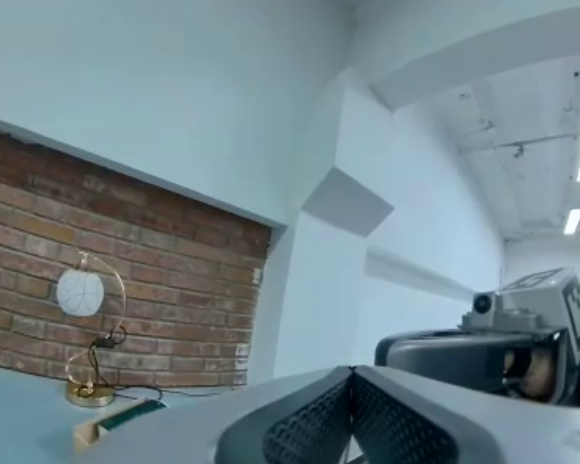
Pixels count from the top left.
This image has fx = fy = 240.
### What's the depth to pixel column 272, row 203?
92.4 centimeters.

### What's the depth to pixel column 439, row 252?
183.9 centimeters.

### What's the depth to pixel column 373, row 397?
8.0 centimeters.

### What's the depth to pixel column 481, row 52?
63.7 centimeters.

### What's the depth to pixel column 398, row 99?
103.1 centimeters.

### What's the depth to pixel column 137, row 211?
78.4 centimeters.

